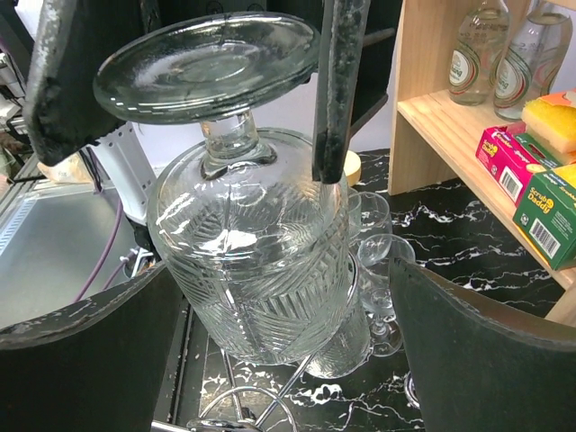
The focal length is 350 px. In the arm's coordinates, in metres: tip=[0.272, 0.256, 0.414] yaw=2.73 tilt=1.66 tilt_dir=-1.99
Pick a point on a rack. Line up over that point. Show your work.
Rack: at (436, 134)
Spot straight below the gripper: (287, 265)
Offset right in the image ≈ 0.193 m
Offset up in the image ≈ 0.354 m
Image right, in the arm's axes = (cos(yaw), sin(yaw)) = (cos(2.73), sin(2.73)) = (-0.916, 0.400)
Image up, in the arm's axes = (-sin(yaw), cos(yaw)) = (-0.400, -0.916)
Move = offset right · image right + offset up · image up = 0.193 · (-0.916, 0.400) + 0.354 · (-0.400, -0.916) = (-0.318, -0.247) m
New position = tip + move = (0.272, 0.256) + (-0.318, -0.247) = (-0.046, 0.009) m
Length of the move = √((-0.318)² + (-0.247)²) = 0.403 m
Already lined up (within 0.02 m)? 0.403 ≥ 0.02, so no
